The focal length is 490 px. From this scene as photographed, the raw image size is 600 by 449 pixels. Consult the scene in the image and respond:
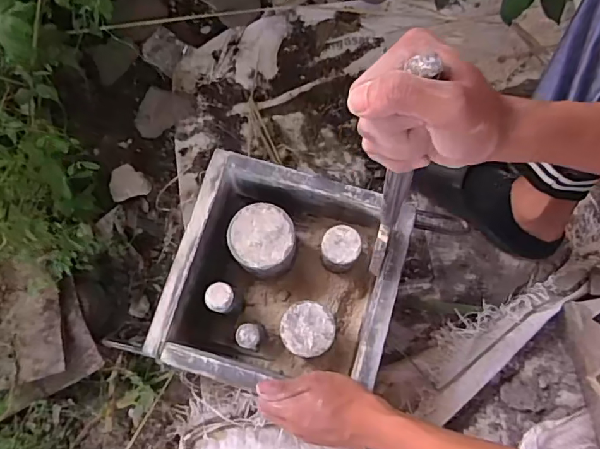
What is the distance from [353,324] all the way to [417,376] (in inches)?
4.46

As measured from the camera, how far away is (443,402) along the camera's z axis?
60.2cm

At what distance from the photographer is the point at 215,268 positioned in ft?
2.01

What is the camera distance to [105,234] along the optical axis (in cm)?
67.4

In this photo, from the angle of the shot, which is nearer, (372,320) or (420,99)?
(420,99)

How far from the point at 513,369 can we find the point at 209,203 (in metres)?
0.44

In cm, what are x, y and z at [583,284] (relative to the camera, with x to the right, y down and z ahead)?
(37.7, 7.9, 64.7)

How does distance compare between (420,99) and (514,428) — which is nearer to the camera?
(420,99)

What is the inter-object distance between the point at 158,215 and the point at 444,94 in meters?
0.51

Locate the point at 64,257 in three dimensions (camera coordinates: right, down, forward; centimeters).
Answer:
(-29.2, 4.1, 60.4)

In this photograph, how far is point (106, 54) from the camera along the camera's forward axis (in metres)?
0.69

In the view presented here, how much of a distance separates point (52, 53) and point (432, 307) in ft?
1.88

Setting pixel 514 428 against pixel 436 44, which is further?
pixel 514 428

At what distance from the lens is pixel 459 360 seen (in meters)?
0.62

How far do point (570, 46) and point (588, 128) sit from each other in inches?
8.69

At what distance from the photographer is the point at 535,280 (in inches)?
26.01

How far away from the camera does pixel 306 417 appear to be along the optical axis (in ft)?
1.54

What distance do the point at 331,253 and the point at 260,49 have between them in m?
0.36

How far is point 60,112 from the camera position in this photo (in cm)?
65.7

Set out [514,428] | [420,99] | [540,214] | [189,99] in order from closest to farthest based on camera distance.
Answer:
[420,99]
[540,214]
[514,428]
[189,99]

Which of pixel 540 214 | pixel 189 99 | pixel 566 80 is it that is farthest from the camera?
pixel 189 99

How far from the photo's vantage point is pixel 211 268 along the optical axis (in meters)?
0.62

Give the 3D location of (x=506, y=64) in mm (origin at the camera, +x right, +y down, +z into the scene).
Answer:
(310, -240, 731)
